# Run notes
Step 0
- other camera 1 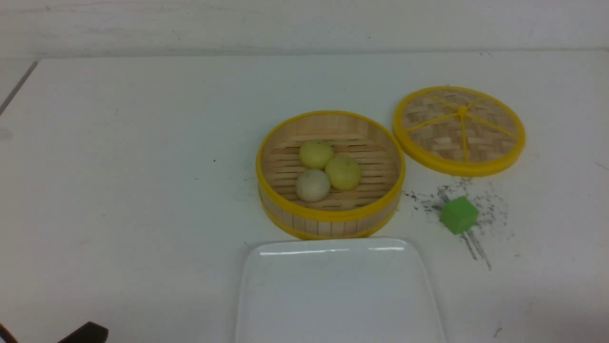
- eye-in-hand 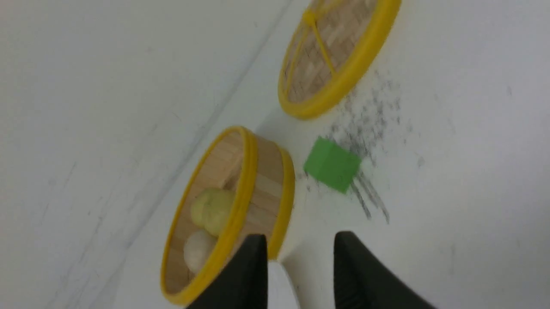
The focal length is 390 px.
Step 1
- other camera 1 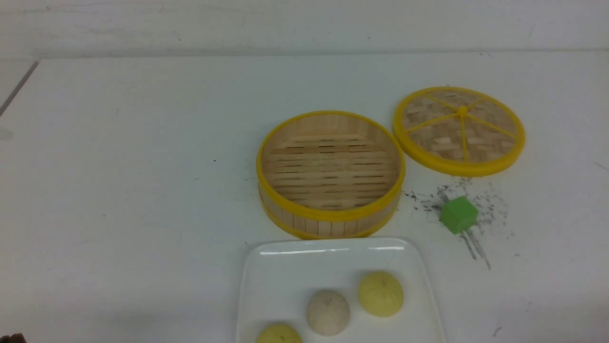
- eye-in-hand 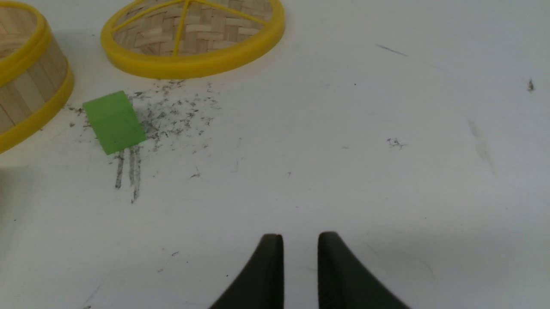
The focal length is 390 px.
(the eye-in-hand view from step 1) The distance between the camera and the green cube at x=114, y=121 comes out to 322mm.
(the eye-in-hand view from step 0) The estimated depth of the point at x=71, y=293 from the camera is 1138mm.
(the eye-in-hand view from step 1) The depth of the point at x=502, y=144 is 312mm.
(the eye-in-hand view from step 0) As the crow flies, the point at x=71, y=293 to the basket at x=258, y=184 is 989mm.
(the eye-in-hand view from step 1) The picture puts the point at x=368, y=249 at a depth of 251mm.
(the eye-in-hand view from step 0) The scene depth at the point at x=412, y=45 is 370mm.
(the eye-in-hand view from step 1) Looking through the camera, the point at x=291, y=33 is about 480mm away.
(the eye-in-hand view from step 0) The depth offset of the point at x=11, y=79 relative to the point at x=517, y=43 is 525mm.
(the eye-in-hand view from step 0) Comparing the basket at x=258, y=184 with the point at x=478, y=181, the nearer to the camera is the point at x=478, y=181.
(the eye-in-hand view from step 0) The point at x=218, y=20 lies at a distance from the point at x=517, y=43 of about 624mm.
